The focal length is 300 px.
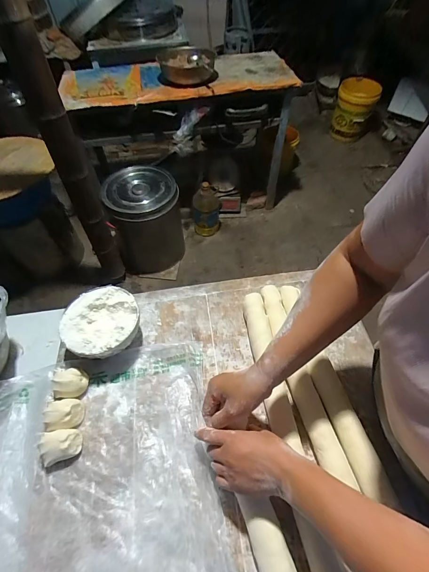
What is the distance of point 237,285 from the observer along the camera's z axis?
2.234 ft

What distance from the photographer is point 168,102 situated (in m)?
1.361

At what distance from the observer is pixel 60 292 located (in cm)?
169.3

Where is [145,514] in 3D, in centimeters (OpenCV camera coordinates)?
(-10.1, 33.2, 43.9)

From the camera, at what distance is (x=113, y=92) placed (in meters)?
1.365

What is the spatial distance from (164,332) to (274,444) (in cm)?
30.6

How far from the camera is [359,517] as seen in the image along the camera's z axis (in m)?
0.300

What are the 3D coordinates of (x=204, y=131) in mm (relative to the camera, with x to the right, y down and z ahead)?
(-51, -821, 1607)

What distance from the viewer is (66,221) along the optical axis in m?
1.621

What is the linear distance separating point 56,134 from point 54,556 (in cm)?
118.4

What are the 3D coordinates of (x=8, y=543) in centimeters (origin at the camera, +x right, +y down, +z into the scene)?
(-29.1, 36.3, 42.6)

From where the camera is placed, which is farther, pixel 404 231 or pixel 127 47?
pixel 127 47

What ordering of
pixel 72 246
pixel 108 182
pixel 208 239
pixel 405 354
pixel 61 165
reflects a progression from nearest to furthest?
pixel 405 354
pixel 61 165
pixel 108 182
pixel 72 246
pixel 208 239

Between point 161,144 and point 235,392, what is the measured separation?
8.185 feet

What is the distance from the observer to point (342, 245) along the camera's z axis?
41.5 cm

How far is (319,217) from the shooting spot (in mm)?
2111

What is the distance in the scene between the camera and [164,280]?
1.773 m

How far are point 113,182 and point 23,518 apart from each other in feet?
4.599

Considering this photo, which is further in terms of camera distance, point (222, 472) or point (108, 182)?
point (108, 182)

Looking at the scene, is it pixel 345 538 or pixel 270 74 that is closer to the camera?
pixel 345 538

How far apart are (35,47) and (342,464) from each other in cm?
117.9

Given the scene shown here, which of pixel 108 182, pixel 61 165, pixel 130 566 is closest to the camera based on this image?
pixel 130 566

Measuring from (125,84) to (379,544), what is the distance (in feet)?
5.638
